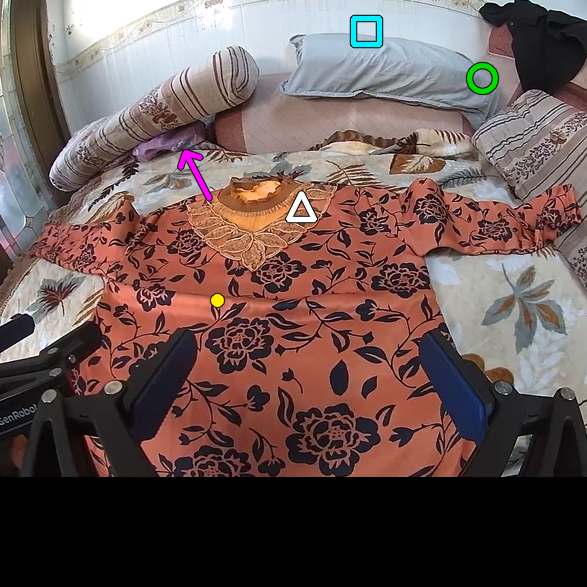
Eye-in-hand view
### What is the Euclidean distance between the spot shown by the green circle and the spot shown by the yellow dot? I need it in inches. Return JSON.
{"estimate_in": 31.5}

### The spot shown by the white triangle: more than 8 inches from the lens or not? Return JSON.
{"estimate": true}

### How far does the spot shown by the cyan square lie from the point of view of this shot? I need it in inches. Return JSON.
{"estimate_in": 27.6}

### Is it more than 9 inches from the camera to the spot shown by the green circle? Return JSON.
{"estimate": true}

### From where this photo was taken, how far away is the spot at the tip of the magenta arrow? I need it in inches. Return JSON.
{"estimate_in": 27.0}

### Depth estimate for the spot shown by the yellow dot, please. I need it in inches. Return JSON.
{"estimate_in": 11.8}

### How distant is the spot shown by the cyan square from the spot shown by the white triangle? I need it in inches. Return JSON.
{"estimate_in": 29.4}

